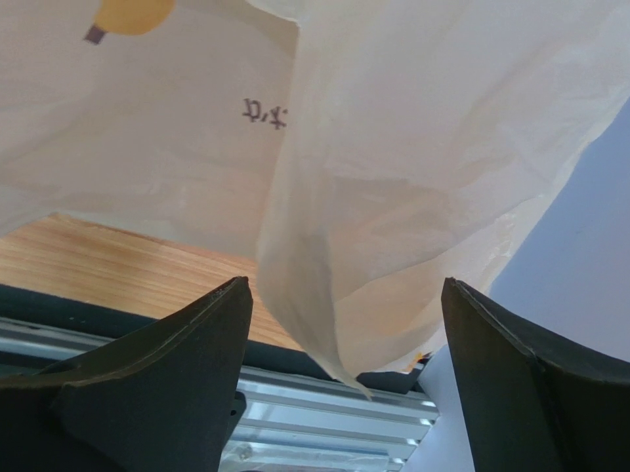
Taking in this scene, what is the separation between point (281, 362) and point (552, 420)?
1.069ft

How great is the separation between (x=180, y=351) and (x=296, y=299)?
70 millimetres

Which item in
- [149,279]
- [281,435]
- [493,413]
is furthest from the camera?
[281,435]

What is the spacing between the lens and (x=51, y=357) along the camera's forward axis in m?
0.300

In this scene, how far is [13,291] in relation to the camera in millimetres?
284

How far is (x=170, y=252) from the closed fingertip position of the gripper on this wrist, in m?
0.179

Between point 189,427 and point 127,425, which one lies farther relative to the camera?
point 189,427

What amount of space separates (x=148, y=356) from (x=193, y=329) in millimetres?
16

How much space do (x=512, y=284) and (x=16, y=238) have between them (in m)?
0.405

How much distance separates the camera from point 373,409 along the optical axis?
0.416 metres

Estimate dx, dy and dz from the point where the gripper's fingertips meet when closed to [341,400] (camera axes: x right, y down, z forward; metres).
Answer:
(0.014, 0.139, 0.249)

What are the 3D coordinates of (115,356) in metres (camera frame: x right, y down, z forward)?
(-0.037, 0.023, 0.081)

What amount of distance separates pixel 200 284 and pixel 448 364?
0.948 feet

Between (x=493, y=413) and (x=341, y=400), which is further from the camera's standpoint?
(x=341, y=400)

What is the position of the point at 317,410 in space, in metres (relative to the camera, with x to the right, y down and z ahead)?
(0.003, 0.163, 0.394)

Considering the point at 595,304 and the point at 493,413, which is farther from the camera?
the point at 595,304

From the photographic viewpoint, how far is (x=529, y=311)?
0.386m

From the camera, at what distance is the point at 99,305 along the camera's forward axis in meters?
0.297

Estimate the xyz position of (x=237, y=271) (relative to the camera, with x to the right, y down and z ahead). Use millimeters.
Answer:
(-55, 25, 310)

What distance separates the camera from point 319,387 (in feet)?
1.290

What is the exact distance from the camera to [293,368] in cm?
38.1

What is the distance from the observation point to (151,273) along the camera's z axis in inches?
11.63

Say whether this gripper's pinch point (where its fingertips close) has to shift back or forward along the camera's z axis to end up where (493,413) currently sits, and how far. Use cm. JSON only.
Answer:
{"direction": "back", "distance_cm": 5.8}

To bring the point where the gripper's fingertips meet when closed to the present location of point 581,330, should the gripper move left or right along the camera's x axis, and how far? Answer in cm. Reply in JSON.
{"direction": "right", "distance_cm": 21.5}

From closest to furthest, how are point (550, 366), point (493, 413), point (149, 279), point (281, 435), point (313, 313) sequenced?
point (550, 366) → point (493, 413) → point (313, 313) → point (149, 279) → point (281, 435)

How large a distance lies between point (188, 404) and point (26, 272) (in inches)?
9.34

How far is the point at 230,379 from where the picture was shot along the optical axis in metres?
0.122
